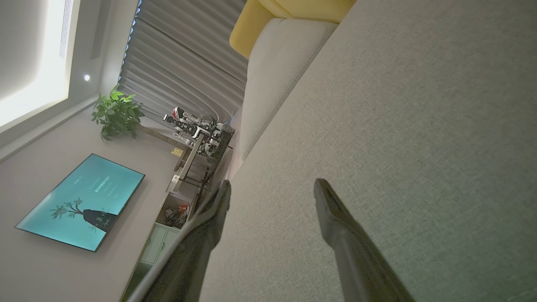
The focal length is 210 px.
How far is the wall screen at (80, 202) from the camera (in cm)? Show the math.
Actual span ~ 108.1 cm
Endpoints: (54, 240), (110, 160)
Apparent span = sqrt((110 - 54)**2 + (240 - 160)**2) = 98 px
Depth = focal length * actual span / apparent span = 210 * 108.1 / 98 = 231.6 cm
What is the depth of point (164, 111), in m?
3.918
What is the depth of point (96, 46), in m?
2.990
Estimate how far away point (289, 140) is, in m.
0.334
